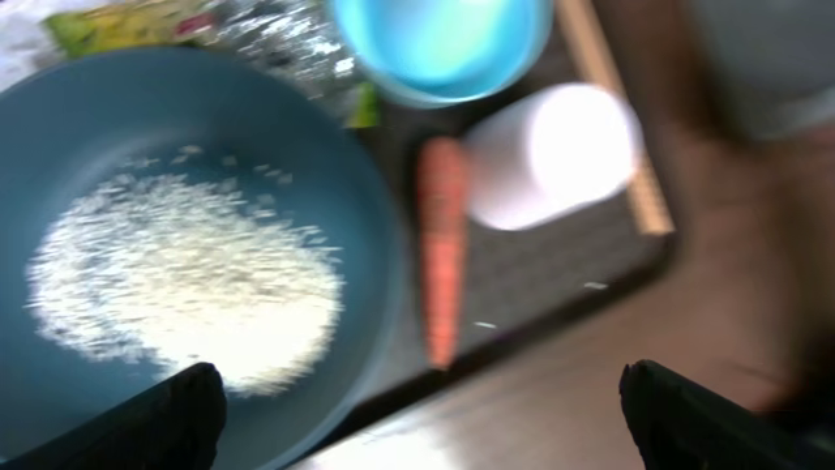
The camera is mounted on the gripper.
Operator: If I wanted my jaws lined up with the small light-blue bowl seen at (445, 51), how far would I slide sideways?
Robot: 1.4 cm to the right to line up with the small light-blue bowl seen at (445, 51).
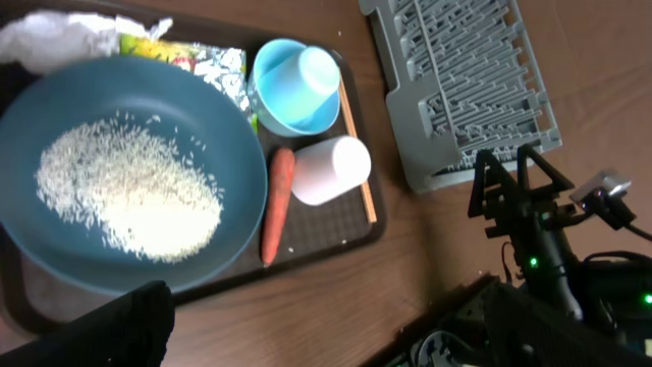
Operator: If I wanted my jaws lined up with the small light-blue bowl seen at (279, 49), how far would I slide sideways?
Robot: 5.8 cm to the left to line up with the small light-blue bowl seen at (279, 49).
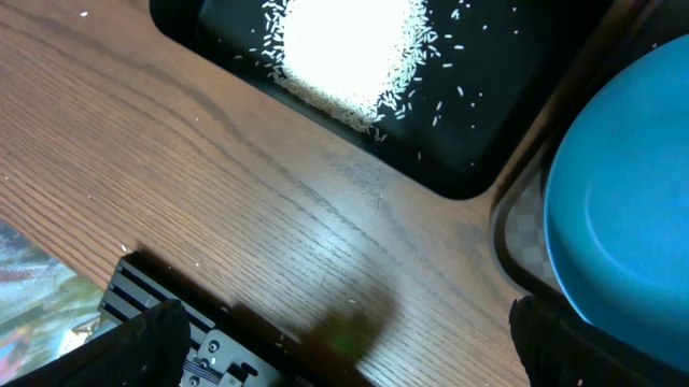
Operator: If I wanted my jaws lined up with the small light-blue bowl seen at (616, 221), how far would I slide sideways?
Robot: 18.7 cm to the right to line up with the small light-blue bowl seen at (616, 221).
